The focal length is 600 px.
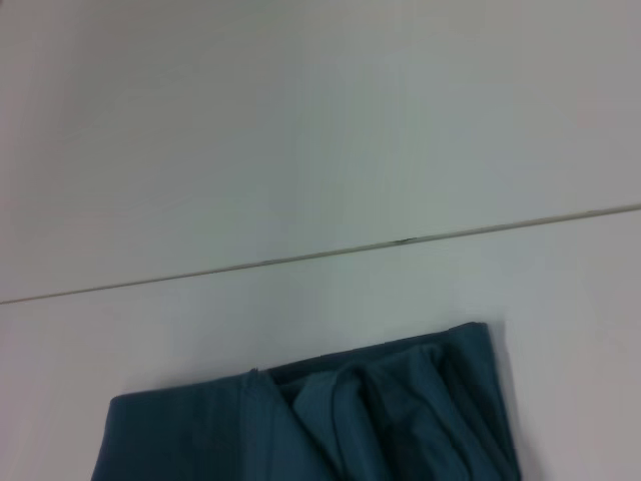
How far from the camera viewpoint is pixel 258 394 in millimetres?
401

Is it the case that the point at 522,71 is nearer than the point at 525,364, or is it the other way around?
the point at 525,364

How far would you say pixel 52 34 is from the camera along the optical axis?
0.836 m

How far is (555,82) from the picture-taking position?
402mm

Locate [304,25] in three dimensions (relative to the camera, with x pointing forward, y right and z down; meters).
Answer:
(0.564, -0.020, -0.201)

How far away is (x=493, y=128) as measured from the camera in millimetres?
410

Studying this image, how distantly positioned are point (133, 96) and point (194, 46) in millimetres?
86

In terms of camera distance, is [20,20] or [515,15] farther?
[20,20]

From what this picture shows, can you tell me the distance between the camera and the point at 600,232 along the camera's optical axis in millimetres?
343

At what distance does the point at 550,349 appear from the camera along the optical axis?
32.8 centimetres

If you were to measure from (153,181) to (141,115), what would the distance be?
0.331 ft

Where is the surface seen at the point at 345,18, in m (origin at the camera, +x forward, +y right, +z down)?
(0.540, 0.016, -0.198)

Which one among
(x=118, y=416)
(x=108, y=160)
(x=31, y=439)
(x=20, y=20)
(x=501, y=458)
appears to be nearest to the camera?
(x=501, y=458)

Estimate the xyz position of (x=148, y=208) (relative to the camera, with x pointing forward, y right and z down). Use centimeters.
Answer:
(55.8, -16.3, -3.1)

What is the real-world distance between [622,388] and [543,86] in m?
0.203

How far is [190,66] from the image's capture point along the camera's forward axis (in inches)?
24.76

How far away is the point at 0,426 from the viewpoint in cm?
52.4

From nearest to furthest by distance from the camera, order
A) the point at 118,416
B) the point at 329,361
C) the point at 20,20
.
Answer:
the point at 329,361, the point at 118,416, the point at 20,20

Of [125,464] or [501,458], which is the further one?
[125,464]

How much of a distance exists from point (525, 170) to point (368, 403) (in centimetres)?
17.4

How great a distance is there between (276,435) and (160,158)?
31.2cm

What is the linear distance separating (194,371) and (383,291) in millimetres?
155

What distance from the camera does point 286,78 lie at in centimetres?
54.3
